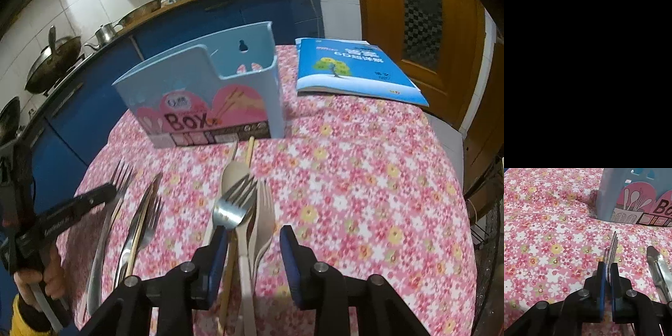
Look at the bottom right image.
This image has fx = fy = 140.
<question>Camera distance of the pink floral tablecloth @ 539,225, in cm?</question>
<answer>Estimated at 15.9 cm.</answer>
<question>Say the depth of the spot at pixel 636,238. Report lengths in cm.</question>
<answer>It's about 17.1 cm away.</answer>
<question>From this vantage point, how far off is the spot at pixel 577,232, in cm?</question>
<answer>The camera is 16.4 cm from the spot at pixel 577,232.</answer>
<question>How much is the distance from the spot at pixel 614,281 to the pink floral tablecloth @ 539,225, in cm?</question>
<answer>Looks like 11.4 cm.</answer>
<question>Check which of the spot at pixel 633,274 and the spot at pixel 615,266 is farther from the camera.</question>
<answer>The spot at pixel 633,274 is further.</answer>
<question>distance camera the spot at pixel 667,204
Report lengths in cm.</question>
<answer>The depth is 15.8 cm.</answer>
